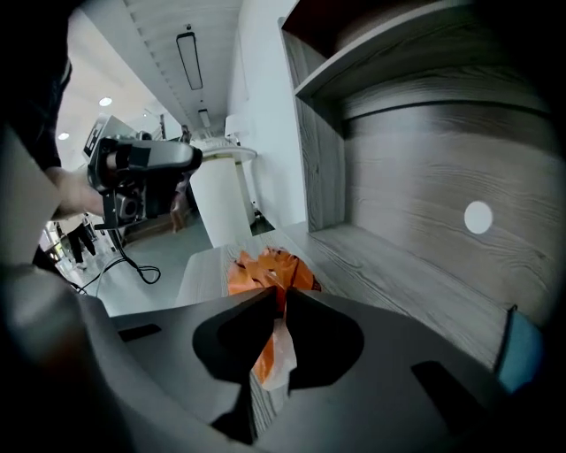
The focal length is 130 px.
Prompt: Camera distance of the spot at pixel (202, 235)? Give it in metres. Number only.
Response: 2.005

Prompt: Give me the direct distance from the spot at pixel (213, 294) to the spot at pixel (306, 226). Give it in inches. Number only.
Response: 10.3

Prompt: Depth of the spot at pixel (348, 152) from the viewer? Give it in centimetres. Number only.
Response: 29.9

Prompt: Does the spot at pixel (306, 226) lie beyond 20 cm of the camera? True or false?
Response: True.

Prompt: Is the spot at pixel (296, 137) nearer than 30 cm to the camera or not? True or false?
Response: False.

